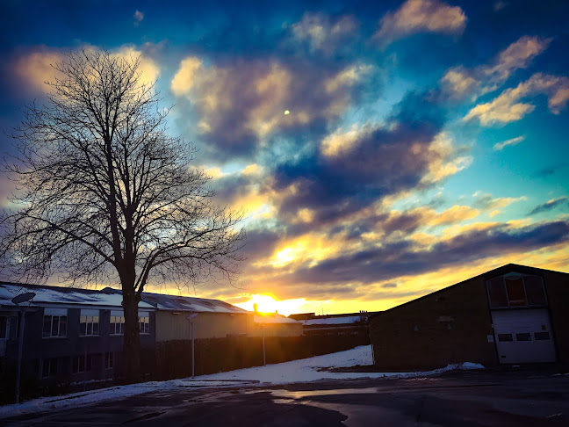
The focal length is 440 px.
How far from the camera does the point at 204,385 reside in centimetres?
2302

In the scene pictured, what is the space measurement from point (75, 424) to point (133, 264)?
12.8 metres

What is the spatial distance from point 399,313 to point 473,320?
209 inches

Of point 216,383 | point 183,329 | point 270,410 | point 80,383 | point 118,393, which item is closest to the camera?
point 270,410

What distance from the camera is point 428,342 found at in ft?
108

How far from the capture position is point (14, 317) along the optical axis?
28109mm

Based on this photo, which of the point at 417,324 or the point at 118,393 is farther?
the point at 417,324

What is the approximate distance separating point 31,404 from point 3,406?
1087 millimetres

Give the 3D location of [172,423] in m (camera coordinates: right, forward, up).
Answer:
(-2.89, 11.33, -5.40)

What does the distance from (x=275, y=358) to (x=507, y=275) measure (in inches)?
900

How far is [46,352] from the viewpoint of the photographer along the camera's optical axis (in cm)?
2964

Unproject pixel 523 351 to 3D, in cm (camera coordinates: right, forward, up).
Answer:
(1682, 3089, -966)

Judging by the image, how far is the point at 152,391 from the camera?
2014cm

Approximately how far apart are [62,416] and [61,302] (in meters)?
20.3

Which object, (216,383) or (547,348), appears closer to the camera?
(216,383)

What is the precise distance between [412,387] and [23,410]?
14.5 m

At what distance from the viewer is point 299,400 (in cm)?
1502

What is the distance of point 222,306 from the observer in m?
58.6

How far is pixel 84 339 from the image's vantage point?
33.0m

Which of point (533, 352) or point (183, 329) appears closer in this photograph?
point (533, 352)

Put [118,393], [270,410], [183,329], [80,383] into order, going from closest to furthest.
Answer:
[270,410] < [118,393] < [80,383] < [183,329]

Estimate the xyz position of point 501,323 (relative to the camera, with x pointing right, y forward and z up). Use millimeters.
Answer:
(15660, 31656, -7941)

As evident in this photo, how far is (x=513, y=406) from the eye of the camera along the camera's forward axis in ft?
39.7
